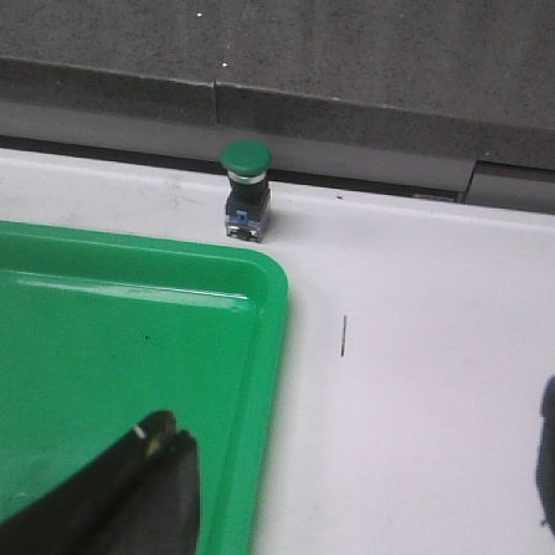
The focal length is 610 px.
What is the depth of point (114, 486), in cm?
8.5
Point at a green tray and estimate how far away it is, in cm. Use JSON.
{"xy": [91, 329], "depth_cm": 43.3}
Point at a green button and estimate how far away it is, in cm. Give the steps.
Location: (246, 158)
Edges: (220, 158), (271, 158)
Span in the image = 271 - 220 = 51 px
Actual span ~ 3.8 cm
Distance = focal length * actual span / span in the image = 610 * 3.8 / 51 = 45.5 cm
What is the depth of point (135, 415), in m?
0.395
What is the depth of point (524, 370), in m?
0.460
